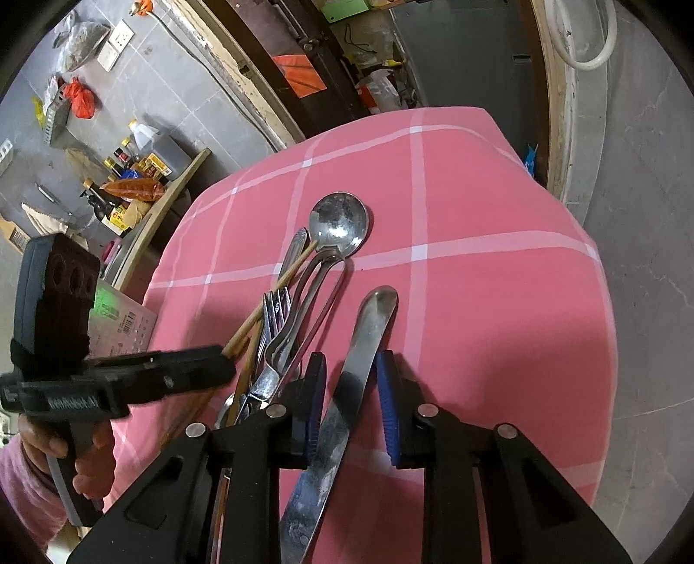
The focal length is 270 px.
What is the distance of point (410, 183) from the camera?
0.153 meters

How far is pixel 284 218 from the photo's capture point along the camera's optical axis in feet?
0.664

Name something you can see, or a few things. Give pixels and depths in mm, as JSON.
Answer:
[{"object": "pink checked cloth", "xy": [499, 208], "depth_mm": 119}, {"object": "large round spoon", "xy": [341, 224], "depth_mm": 157}, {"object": "knife", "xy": [347, 382], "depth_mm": 112}, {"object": "fork", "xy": [276, 321], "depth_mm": 155}]

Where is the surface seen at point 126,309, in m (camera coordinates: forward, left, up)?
(0.231, 0.257, -0.019)

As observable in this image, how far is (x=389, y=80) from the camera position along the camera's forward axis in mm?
1059

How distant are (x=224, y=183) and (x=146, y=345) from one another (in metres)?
0.236

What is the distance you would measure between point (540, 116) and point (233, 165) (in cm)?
90.5

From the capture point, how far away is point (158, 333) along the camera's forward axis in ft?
0.819

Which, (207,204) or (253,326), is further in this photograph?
(207,204)

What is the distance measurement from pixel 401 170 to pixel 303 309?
0.356 feet

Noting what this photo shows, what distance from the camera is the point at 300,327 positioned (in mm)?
146

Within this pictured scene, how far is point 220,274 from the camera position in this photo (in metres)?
0.223

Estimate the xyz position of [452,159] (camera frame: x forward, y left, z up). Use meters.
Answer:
(0.144, -0.065, 0.083)

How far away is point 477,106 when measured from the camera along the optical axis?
0.685 m

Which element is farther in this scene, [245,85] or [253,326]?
[245,85]

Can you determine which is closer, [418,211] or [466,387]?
[466,387]

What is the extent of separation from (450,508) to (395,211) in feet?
0.479

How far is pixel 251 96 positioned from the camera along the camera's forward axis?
1.600ft
